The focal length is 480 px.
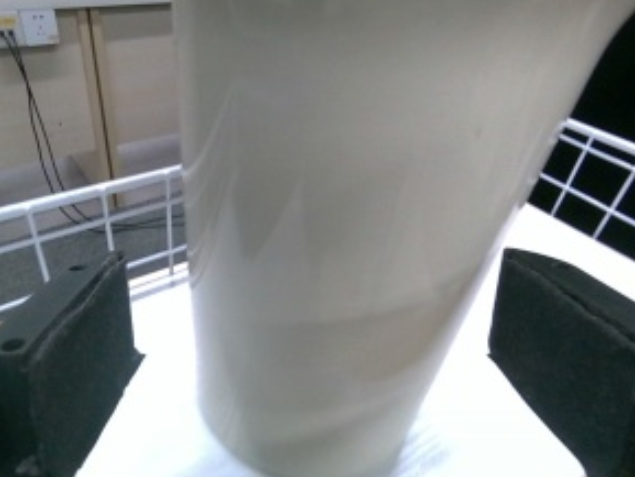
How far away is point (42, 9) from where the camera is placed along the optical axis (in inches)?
46.37

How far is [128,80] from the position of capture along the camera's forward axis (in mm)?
1450

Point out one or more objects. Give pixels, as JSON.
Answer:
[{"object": "tumbler", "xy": [350, 223]}]

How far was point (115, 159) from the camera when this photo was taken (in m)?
1.545

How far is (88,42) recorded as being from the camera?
1.306 m

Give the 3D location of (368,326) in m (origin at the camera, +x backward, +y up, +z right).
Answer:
(-0.108, -0.020, 0.011)

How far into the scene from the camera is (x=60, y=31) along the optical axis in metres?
1.246

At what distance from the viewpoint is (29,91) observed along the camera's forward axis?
4.151 feet

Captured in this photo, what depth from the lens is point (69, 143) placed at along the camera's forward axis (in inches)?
56.30

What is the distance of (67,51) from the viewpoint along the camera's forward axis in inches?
50.53
